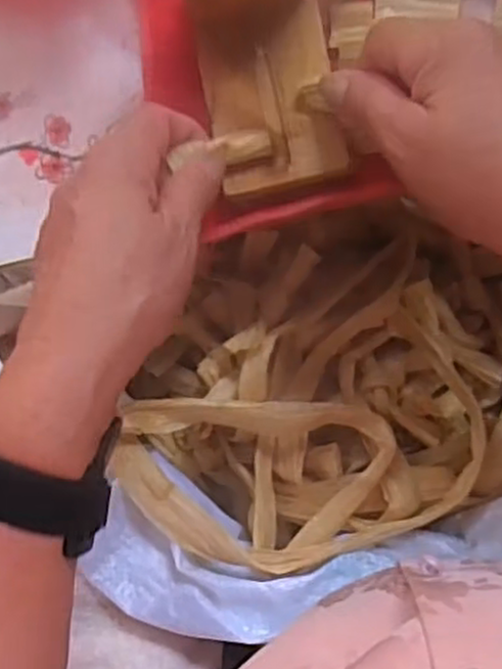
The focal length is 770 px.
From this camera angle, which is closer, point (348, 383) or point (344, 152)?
point (344, 152)

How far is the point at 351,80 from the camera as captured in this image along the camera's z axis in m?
0.33

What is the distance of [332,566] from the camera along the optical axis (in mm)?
382

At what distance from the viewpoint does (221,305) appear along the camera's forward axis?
0.44m

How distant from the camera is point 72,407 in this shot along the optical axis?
0.27 metres

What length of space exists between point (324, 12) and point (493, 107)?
121 millimetres

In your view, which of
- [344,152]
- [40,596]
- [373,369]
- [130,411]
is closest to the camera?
[40,596]

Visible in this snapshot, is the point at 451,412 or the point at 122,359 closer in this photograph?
the point at 122,359

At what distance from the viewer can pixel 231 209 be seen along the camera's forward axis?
36.3 cm

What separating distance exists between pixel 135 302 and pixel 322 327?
17.4 centimetres

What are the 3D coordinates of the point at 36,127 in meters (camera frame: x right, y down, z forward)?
(-0.110, -0.106, 0.400)

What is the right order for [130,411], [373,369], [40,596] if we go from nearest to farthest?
1. [40,596]
2. [130,411]
3. [373,369]

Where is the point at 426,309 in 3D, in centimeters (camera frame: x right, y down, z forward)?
(10.0, -1.4, 43.7)

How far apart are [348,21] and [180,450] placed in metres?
0.25

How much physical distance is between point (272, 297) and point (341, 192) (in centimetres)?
8.5

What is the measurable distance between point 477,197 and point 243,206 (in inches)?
4.57

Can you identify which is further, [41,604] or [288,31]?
[288,31]

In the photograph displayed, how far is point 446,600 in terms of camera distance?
0.28m

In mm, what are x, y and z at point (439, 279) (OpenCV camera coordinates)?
(113, -32, 460)

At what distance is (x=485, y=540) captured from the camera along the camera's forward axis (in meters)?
0.39

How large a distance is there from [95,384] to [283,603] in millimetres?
163

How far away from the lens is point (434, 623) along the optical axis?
0.871 feet

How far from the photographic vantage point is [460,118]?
28.6 centimetres
